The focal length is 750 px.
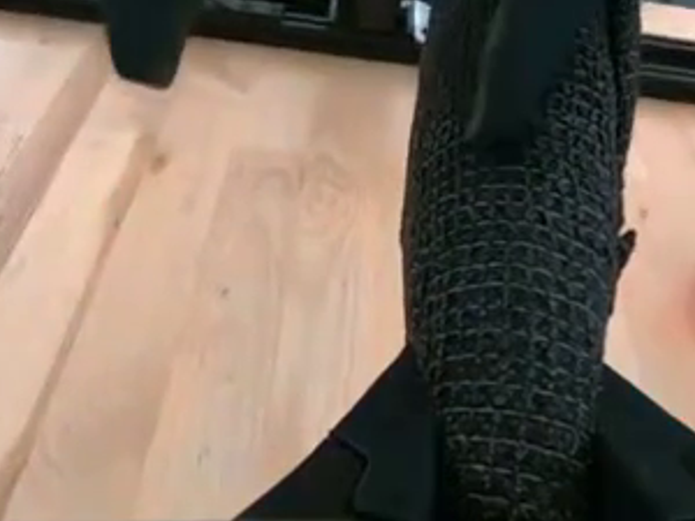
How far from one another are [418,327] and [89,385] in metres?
0.286

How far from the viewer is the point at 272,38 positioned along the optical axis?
22.03 inches

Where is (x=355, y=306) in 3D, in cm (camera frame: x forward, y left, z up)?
(38.9, -0.5, -2.4)

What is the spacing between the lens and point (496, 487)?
0.074 m

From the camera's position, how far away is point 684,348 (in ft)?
1.273

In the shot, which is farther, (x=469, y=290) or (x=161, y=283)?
(x=161, y=283)

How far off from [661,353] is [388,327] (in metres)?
0.146

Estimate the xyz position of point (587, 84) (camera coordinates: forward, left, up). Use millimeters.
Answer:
(92, -31, 22)

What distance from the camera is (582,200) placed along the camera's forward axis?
0.087 m

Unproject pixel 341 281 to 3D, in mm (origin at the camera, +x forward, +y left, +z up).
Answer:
(402, 2, -11)

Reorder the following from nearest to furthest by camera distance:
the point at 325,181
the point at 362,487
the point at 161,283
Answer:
the point at 362,487 < the point at 161,283 < the point at 325,181

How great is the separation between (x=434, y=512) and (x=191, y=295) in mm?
327

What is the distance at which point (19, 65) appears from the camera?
51.2cm

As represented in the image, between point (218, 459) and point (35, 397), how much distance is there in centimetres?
8.6

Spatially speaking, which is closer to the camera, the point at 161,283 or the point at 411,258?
the point at 411,258

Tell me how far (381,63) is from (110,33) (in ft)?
1.623

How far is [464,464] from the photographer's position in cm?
7.5

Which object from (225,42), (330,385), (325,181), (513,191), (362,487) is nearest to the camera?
(362,487)

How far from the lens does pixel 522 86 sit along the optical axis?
8.3 centimetres

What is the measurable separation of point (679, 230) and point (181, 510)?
13.33 inches

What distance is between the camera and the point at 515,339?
80 millimetres

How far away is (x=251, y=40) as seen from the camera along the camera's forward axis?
0.562 metres

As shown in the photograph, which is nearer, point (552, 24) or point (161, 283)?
point (552, 24)
